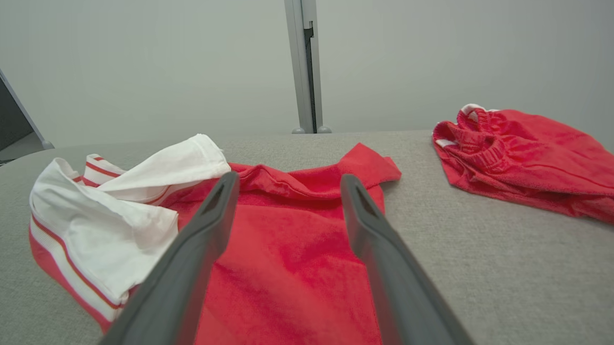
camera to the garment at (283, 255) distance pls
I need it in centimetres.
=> I'd say 19.2 centimetres.
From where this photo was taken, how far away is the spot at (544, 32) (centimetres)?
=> 51.9 centimetres from the camera.
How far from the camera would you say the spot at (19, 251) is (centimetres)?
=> Close to 23.4 centimetres.
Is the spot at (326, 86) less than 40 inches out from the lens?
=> yes
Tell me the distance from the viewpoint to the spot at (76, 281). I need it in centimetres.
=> Approximately 16.8 centimetres.
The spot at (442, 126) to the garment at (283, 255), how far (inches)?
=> Approximately 10.0 inches.
